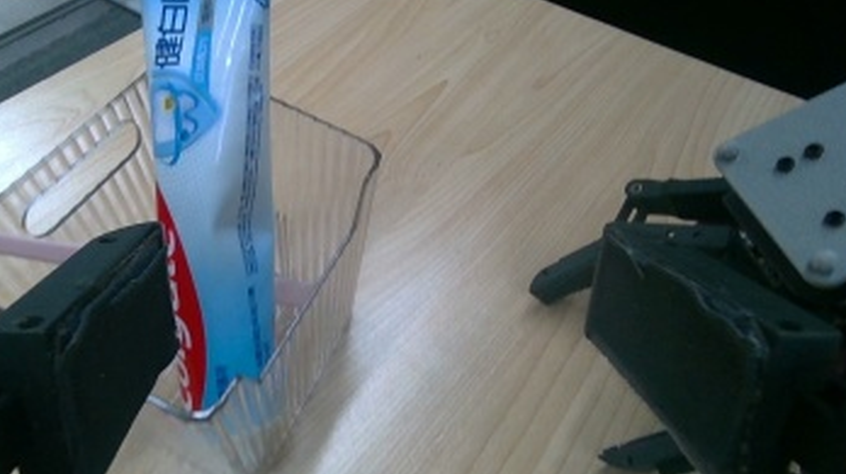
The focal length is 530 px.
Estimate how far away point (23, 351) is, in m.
0.065
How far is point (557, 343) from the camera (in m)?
0.260
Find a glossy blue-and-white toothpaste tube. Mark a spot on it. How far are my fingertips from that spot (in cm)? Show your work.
Where the fingertips would meet: at (371, 237), depth ~ 10.8 cm
Glossy blue-and-white toothpaste tube: at (205, 3), depth ~ 16.3 cm
Forward = object depth - fingertip depth = 16.3 - 10.8 = 5.5 cm
Right of the fingertips ~ -4.9 cm
Down from the fingertips ~ -7.5 cm
Total distance = sqrt(forward**2 + right**2 + down**2) = sqrt(5.5**2 + (-4.9)**2 + (-7.5)**2) = 10.5 cm
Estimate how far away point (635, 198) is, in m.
0.243
